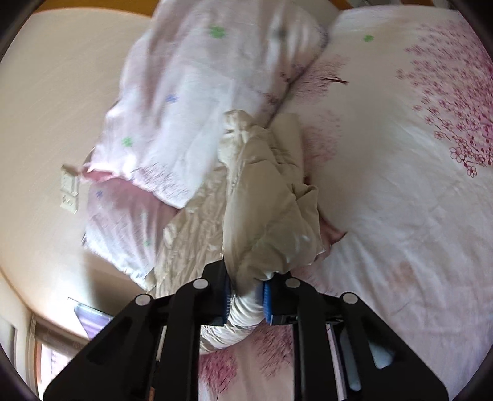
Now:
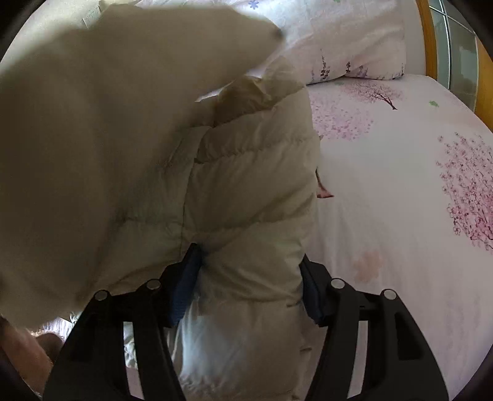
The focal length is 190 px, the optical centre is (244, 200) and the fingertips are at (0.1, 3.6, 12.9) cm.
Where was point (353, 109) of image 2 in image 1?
[316, 119]
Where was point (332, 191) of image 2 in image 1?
[344, 227]
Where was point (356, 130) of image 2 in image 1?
[331, 143]
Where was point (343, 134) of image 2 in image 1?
[323, 156]
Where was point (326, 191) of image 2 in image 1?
[338, 231]
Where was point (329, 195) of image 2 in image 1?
[344, 233]
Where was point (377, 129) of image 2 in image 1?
[347, 121]
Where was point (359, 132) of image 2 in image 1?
[335, 142]
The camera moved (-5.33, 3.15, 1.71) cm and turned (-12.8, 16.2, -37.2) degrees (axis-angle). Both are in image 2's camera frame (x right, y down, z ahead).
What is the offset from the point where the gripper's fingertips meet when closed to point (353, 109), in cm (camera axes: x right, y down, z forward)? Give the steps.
Same point in image 1: (316, 119)
Lens distortion: too large to triangulate
Estimated depth ≈ 21.0 cm
Right of the camera ≈ 15.1 cm
Down from the camera ≈ -12.6 cm
Offset = (right, down, depth) − fingertips = (15.1, -12.6, 21.0) − (0.1, 3.6, 12.9) = (15.0, -16.2, 8.1) cm
Between the fingers? no
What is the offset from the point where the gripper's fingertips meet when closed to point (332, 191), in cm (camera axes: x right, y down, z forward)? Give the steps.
Same point in image 1: (344, 227)
Lens distortion: large, but it mostly cancels out here
Without the rotation = (344, 227) rotated by (12.8, -16.2, 37.2) degrees = (265, 219)
Disparity in x = 265 − 332 = -67 px
Pixels from centre = 265 − 244 = 21 px
Depth = (focal length × move right − pixels from centre × move ahead) / disparity = (190 × (-5.33) − 21 × 1.71) / (-67) = (-1012.7 − 35.91) / (-67) = -1048.61 / (-67) = 15.7 cm
Right of the camera ≈ 7.8 cm
Down from the camera ≈ -0.9 cm
Offset = (right, down, depth) − fingertips = (7.8, -0.9, 15.7) − (0.1, 3.6, 12.9) = (7.7, -4.5, 2.8) cm
Between the fingers? no
